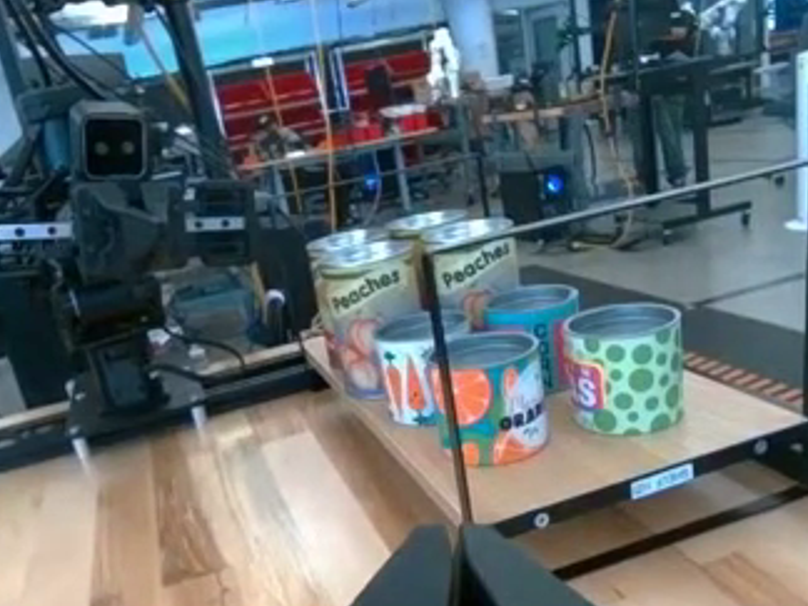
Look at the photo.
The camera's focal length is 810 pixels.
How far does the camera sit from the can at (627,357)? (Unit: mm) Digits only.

439

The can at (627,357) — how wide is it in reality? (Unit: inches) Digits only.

2.4

